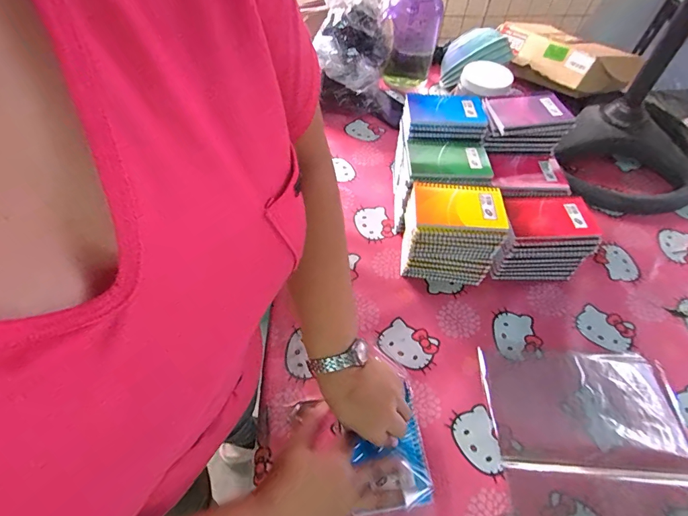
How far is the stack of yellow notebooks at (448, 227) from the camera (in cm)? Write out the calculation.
Opposite edges: (402, 233), (508, 233)
Actual size ≈ 17.0 cm
Apparent size = 508 - 402 = 106 px
Focal length ≈ 380 px
Distance = focal length × actual size / apparent size = 380 × 17.0 / 106 = 60.9 cm
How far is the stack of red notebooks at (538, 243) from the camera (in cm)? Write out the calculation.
Opposite edges: (498, 248), (598, 248)
Actual size ≈ 16.5 cm
Apparent size = 598 - 498 = 100 px
Distance = focal length × actual size / apparent size = 380 × 16.5 / 100 = 62.7 cm
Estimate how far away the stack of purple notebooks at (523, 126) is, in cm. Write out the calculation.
Opposite edges: (488, 122), (575, 120)
Actual size ≈ 15.8 cm
Apparent size = √((575 - 488)² + (122 - 120)²) = 87 px
Distance = focal length × actual size / apparent size = 380 × 15.8 / 87 = 69.0 cm
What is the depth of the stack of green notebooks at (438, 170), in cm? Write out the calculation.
Opposite edges: (392, 176), (493, 176)
Actual size ≈ 18.0 cm
Apparent size = 493 - 392 = 101 px
Distance = focal length × actual size / apparent size = 380 × 18.0 / 101 = 67.7 cm
